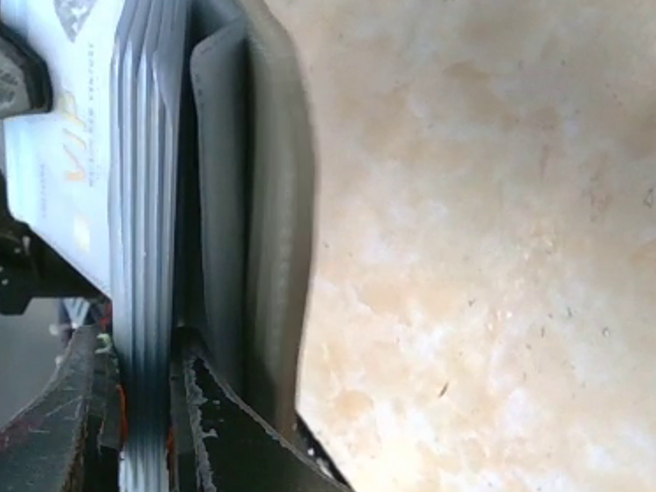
Distance of the grey cover @ <255, 148> from the lens, in metres? Number only.
Answer: 0.124
How much further away from here is the printed pale card @ <57, 76> than the credit cards @ <146, 166>, in metres? Number only.
Answer: 0.072
Guess how far pixel <495, 23> is from the lens. In metres, please. Number only.
Answer: 0.309
Find the depth of pixel <468, 282>. In metres, please. Number only.
Answer: 0.315
Identify whichever of pixel <366, 222> and pixel <509, 204> lies farther from the camera.
Answer: pixel <366, 222>
camera to pixel <340, 11> distance pls
In metres, please. Number only.
Answer: 0.368
How far away does pixel <394, 74> sit from the point where this was shot, in metres? Number only.
Answer: 0.344
I'd like the distance from the camera to pixel <62, 440>. In metres, please. Number only.
Answer: 0.084
